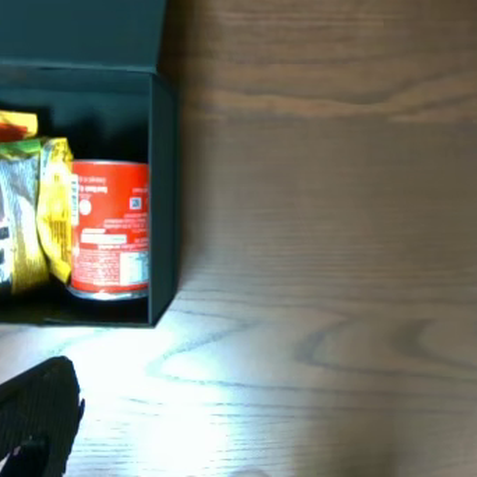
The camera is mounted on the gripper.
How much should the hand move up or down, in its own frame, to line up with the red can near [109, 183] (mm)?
The up/down offset of the red can near [109, 183] from the tool axis, in gripper coordinates, is 38 mm down.
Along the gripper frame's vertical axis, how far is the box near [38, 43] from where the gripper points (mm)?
The TCP, moving up or down in the gripper frame to center on the box near [38, 43], needs to go 56 mm up.
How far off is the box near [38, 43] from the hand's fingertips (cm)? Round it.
30 cm from the fingertips.
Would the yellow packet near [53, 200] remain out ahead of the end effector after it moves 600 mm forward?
no
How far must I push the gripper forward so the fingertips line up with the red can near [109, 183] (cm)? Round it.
Something like 24 cm.
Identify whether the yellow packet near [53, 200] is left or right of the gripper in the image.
I'd say left.
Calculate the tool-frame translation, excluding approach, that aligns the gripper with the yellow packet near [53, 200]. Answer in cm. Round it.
Move 18 cm to the left and 6 cm down.
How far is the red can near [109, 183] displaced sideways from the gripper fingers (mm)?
Estimate: 133 mm to the left.
